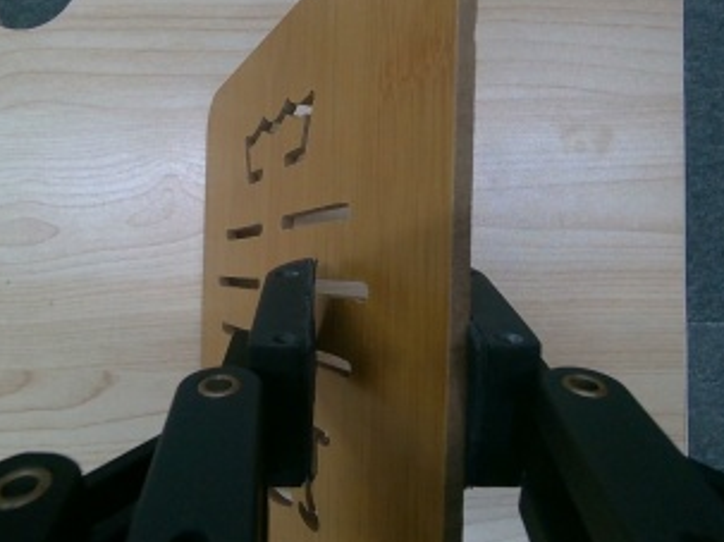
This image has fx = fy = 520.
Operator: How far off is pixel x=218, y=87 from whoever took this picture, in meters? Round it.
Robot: Estimated at 0.20 m.
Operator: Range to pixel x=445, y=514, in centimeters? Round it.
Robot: I'd say 7 cm.
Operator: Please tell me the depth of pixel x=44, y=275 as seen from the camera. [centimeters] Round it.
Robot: 20 cm from the camera.
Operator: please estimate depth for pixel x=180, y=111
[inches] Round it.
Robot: Maybe 8 in.
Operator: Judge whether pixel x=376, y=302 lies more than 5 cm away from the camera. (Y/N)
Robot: Y.
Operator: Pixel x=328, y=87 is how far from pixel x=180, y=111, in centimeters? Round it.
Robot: About 12 cm.
